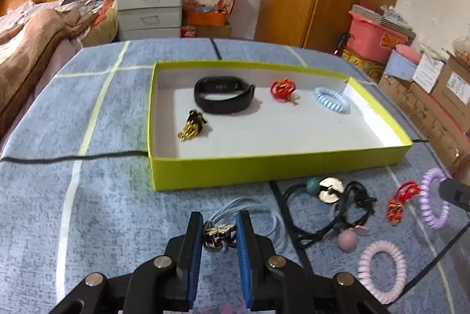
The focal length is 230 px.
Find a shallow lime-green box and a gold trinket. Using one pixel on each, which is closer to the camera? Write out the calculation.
Shallow lime-green box: at (277, 166), depth ≈ 15.9 cm
Gold trinket: at (193, 126), depth ≈ 19.3 cm
Compare the depths: 15.9 < 19.3
Closer to the camera: shallow lime-green box
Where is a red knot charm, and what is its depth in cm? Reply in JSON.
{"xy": [283, 89], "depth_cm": 25.7}
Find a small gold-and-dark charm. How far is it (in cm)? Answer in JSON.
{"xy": [218, 233], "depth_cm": 12.2}
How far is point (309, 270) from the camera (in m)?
0.125
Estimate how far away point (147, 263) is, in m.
0.075
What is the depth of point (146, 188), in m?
0.156
